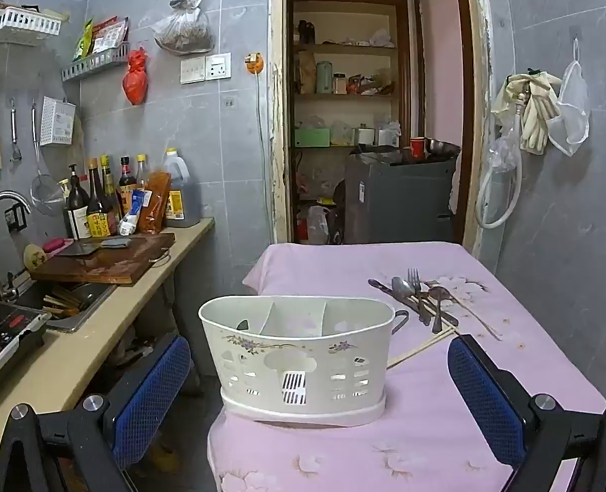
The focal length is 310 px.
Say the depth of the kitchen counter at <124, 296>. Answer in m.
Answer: 0.543 metres or so.
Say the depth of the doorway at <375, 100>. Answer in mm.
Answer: 2047 millimetres or so.
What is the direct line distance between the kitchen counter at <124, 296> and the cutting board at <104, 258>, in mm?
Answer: Around 179 millimetres, point to point.
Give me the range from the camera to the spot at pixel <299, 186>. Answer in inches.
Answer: 82.7 inches, roughly.
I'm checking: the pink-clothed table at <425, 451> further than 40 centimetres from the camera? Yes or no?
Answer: no
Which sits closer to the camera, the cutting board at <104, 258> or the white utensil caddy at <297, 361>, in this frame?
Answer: The white utensil caddy, I think.
